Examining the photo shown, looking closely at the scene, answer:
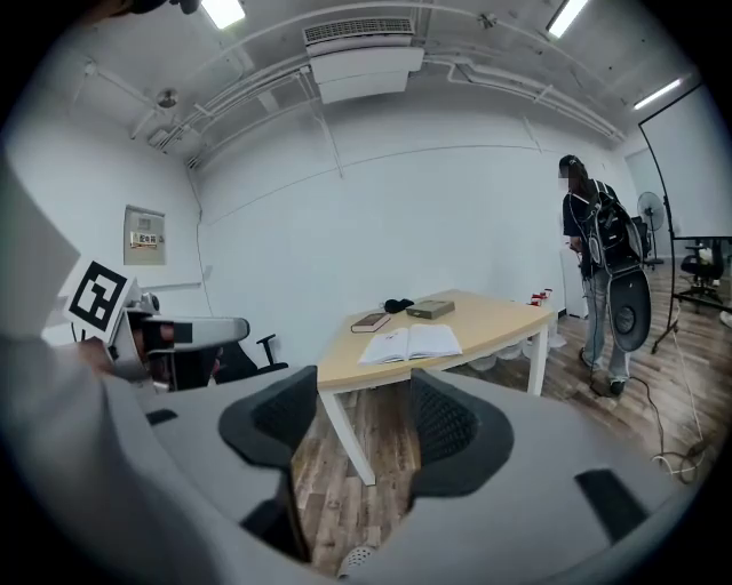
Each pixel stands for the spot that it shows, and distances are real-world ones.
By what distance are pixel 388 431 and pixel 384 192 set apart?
1920 millimetres

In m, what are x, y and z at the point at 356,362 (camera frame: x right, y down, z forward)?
(-0.034, 0.289, 0.624)

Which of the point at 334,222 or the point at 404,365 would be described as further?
the point at 334,222

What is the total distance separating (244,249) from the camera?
1513 mm

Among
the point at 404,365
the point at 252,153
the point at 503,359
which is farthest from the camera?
the point at 252,153

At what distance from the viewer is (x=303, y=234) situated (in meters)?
1.486

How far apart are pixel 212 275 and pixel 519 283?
3300 millimetres

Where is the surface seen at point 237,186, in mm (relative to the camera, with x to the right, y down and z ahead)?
(-1398, -1097, 1475)

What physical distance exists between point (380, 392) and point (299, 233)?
165.7cm

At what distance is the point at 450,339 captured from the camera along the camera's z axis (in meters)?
0.590

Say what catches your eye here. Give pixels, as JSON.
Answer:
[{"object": "air conditioner", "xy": [360, 69]}]

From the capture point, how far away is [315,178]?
4.756 ft

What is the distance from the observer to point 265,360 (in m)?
1.591

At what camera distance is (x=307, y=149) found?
1.428 metres

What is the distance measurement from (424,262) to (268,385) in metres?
1.541

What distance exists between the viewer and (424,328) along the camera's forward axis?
730 millimetres

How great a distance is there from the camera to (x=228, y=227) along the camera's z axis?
4.941 feet

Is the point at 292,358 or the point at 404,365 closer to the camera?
the point at 404,365
